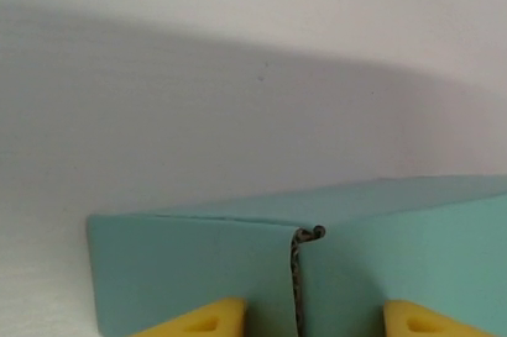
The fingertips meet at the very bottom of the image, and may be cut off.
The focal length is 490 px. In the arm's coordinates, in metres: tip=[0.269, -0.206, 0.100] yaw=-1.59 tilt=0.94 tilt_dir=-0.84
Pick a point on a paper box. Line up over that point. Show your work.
Paper box: at (439, 246)
Where the gripper would land: (321, 326)
Offset right in the picture ≈ 0.024 m
Offset up in the picture ≈ 0.014 m
Picture right, in the arm's axes = (cos(yaw), sin(yaw)) = (cos(-1.59), sin(-1.59)) = (-0.019, -1.000)
Picture up, in the arm's axes = (-sin(yaw), cos(yaw)) = (1.000, -0.019)
Move = offset right · picture right + offset up · picture up = 0.024 · (-0.019, -1.000) + 0.014 · (1.000, -0.019) = (0.014, -0.024) m
Target = tip + move = (0.269, -0.206) + (0.014, -0.024) = (0.283, -0.230) m
Distance to move = √(0.014² + (-0.024)²) = 0.028 m
Already lined up (within 0.02 m)? 0.028 ≥ 0.02, so no
